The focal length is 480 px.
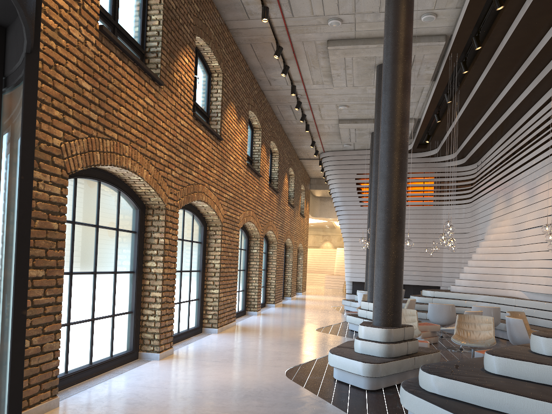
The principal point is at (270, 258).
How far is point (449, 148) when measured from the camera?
16.6 m

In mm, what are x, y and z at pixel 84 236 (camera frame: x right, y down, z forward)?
(-2164, -250, 5527)

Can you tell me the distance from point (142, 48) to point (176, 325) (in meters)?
4.51

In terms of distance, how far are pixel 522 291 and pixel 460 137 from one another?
6168 mm

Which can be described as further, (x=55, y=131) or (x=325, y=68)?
(x=325, y=68)

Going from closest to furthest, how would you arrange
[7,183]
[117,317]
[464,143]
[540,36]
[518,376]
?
1. [7,183]
2. [518,376]
3. [117,317]
4. [540,36]
5. [464,143]

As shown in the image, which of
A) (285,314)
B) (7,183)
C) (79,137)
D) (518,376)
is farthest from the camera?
(285,314)

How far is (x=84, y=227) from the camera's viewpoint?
5.52 metres

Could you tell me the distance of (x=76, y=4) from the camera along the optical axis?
15.0 ft

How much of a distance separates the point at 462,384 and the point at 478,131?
39.1 ft

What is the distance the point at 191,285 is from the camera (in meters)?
9.11

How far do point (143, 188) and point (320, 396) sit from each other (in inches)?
140

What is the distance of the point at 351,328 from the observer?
10996 mm

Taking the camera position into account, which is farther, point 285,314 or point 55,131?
point 285,314

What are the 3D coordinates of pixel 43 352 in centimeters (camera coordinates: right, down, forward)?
(-207, 85, 433)

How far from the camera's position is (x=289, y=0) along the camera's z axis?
27.6 ft

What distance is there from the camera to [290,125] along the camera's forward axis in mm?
15935

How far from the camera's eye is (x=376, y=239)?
629 centimetres

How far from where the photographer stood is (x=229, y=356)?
7338 mm

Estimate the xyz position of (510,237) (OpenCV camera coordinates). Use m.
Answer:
(6.04, -0.51, 11.96)

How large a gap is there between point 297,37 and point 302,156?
35.0 ft

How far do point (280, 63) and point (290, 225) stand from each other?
8.52 meters
